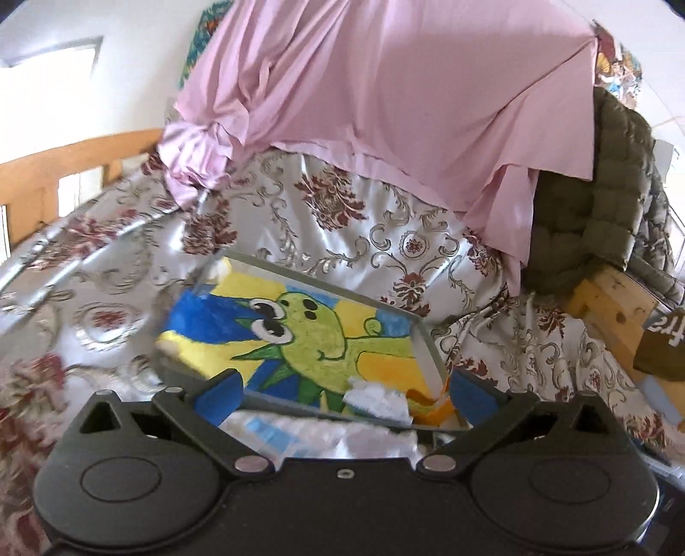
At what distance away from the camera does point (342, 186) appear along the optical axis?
2.180 ft

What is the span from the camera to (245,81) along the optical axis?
807 millimetres

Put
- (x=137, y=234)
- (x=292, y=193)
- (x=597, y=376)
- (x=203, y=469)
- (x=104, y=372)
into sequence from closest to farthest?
(x=203, y=469) → (x=104, y=372) → (x=137, y=234) → (x=597, y=376) → (x=292, y=193)

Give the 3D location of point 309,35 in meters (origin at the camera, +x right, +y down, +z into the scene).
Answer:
(-0.113, -0.800, 0.736)

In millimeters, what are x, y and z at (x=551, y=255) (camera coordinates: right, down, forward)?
(525, -104, 696)

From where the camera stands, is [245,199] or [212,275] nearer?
[212,275]

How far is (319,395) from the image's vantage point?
0.351m

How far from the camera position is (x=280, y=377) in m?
0.349

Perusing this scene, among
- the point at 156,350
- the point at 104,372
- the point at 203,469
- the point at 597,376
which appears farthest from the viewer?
the point at 597,376

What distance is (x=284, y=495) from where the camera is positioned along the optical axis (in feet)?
0.169

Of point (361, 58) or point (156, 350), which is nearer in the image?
point (156, 350)

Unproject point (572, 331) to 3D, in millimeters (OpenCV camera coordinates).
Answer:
(478, 74, 554)

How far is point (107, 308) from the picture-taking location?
0.262 meters

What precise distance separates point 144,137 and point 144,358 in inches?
22.00

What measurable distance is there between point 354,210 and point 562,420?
2.014 ft

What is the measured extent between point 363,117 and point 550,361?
0.799 meters

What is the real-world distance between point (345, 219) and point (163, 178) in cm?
38.0

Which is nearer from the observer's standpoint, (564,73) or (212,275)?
(212,275)

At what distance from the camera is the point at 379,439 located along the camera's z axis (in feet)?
0.802

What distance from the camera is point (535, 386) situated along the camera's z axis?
45.6cm

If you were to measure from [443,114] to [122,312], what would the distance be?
39.16 inches

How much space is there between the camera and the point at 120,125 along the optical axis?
87.2cm

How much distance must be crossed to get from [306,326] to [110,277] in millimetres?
274
